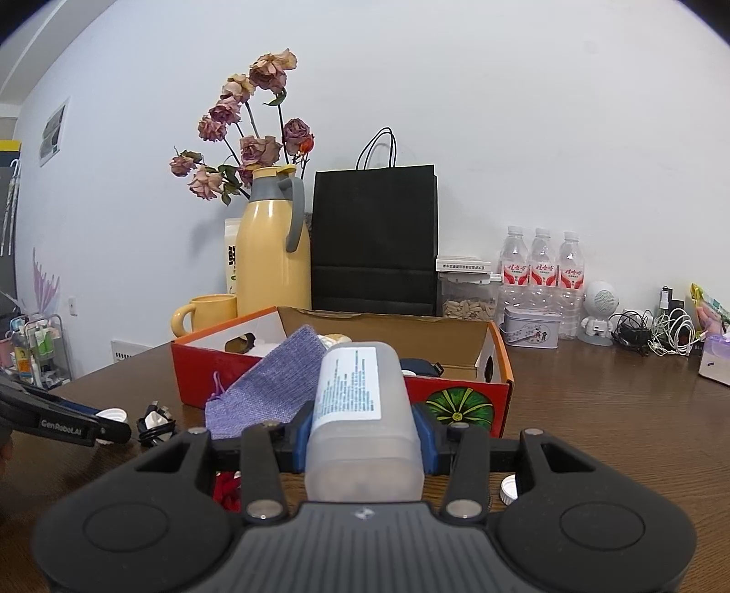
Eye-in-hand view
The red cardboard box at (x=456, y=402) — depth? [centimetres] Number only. 24.0
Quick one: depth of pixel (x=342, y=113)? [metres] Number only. 0.693
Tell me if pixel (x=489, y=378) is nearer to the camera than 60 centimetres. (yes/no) yes
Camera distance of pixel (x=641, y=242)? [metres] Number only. 0.567
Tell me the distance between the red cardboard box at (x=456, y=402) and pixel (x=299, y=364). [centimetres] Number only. 12.3
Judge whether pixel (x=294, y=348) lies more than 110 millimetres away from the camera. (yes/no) yes
